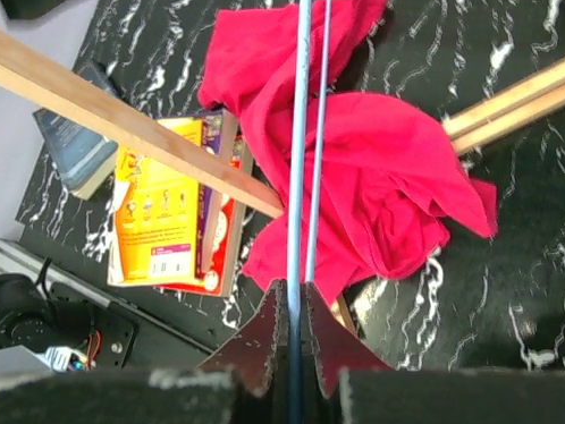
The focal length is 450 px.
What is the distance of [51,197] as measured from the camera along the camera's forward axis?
76.4 centimetres

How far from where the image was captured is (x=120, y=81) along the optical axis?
2.444 feet

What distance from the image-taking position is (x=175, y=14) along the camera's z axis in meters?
0.716

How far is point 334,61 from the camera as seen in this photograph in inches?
19.96

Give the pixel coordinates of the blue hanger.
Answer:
[302,124]

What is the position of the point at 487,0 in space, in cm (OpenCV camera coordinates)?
(21.3, -22.0, 45.9)

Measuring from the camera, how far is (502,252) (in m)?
0.393

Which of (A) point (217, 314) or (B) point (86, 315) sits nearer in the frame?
(A) point (217, 314)

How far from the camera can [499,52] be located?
43.9cm

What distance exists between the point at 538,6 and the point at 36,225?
0.782 metres

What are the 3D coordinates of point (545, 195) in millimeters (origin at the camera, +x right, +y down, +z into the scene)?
(235, -15, 386)

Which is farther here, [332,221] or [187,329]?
[187,329]

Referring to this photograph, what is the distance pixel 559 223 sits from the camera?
1.231 feet

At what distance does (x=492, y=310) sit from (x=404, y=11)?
13.45 inches

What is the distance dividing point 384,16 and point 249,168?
0.238m

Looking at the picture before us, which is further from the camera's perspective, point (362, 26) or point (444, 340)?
point (362, 26)

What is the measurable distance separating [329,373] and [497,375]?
1.74 inches

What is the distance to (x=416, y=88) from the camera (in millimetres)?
476
